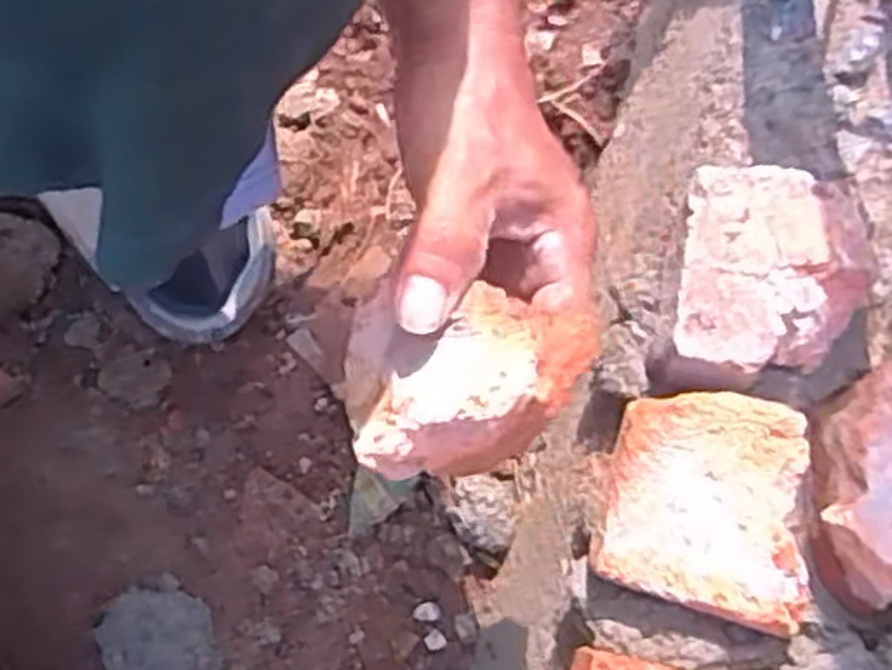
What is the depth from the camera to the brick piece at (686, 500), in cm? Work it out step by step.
Opposite edges: (731, 391), (733, 623)
True span parallel to the image plane ≈ 9.1 cm
Apparent span = √((733 - 731)² + (623 - 391)²) = 232 px
Focal length ≈ 990 px
Distance = focal length × true span / apparent span = 990 × 9.1 / 232 = 38.8 cm
